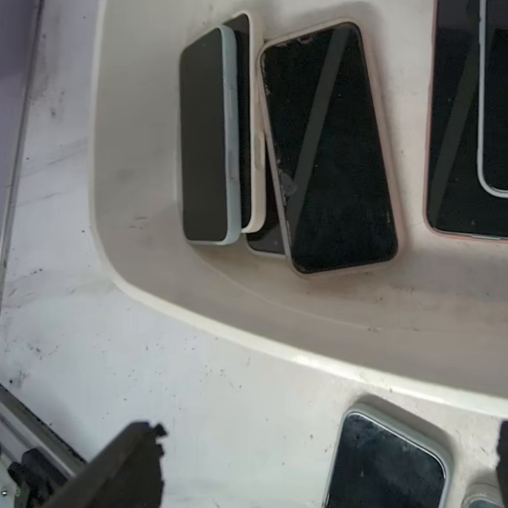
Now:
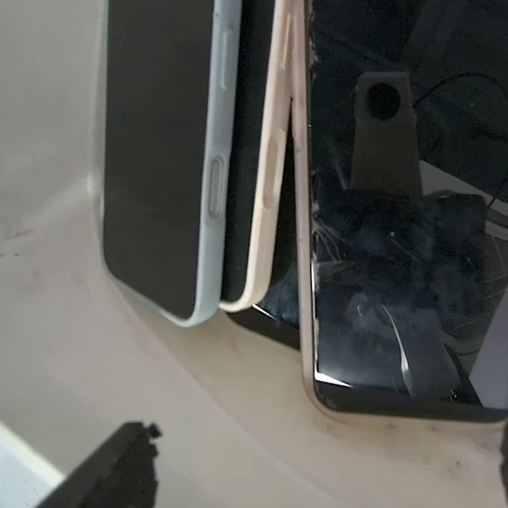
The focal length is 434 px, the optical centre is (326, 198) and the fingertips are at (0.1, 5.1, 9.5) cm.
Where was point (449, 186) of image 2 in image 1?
[339, 138]
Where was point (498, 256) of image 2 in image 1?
[369, 167]
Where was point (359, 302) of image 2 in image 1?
[308, 209]
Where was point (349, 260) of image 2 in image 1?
[298, 184]
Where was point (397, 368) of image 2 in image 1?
[332, 239]
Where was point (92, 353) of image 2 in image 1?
[180, 273]
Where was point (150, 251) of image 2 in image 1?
[205, 209]
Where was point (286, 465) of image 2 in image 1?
[282, 304]
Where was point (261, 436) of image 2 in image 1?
[270, 297]
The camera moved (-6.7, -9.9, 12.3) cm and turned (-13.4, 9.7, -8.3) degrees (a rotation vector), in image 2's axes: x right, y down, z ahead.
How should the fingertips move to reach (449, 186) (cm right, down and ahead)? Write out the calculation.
Same point in image 1: (339, 138)
Lens distortion: small
With the camera's turn undone = (339, 138) rotated by (13.4, -9.7, 8.3) degrees = (280, 25)
Parallax in x = 280 − 449 = -169 px
Pixels from centre = 280 − 326 = -46 px
Depth = (focal length × move right − pixels from centre × move ahead) ÷ parallax = (434 × (-6.7) − (-46) × 12.3) ÷ (-169) = (-2907.8 − (-565.8)) ÷ (-169) = -2342 ÷ (-169) = 13.9 cm
Right of the camera = (x − centre x) × depth ÷ focal length = (449 − 326) × 13.9 ÷ 434 = 3.9 cm
Down from the camera = (y − centre y) × depth ÷ focal length = (186 − 198) × 13.9 ÷ 434 = -0.4 cm
Offset = (right, down, depth) − fingertips = (3.9, -0.4, 13.9) − (0.1, 5.1, 9.5) = (3.8, -5.5, 4.4) cm
Would the fingertips close on that exact spot? no
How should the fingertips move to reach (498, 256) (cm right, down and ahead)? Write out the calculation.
Same point in image 1: (369, 167)
Lens distortion: small
With the camera's turn undone = (369, 167) rotated by (13.4, -9.7, 8.3) degrees = (307, 63)
Parallax in y = 63 − 256 = -193 px
Pixels from centre = 63 − 198 = -135 px
Depth = (focal length × move down − pixels from centre × move ahead) ÷ parallax = (434 × (-9.9) − (-135) × 12.3) ÷ (-193) = (-4296.6 − (-1660.5)) ÷ (-193) = -2636.1 ÷ (-193) = 13.7 cm
Right of the camera = (x − centre x) × depth ÷ focal length = (498 − 326) × 13.7 ÷ 434 = 5.4 cm
Down from the camera = (y − centre y) × depth ÷ focal length = (256 − 198) × 13.7 ÷ 434 = 1.8 cm
Offset = (right, down, depth) − fingertips = (5.4, 1.8, 13.7) − (0.1, 5.1, 9.5) = (5.3, -3.3, 4.2) cm
Would the fingertips close on that exact spot? no
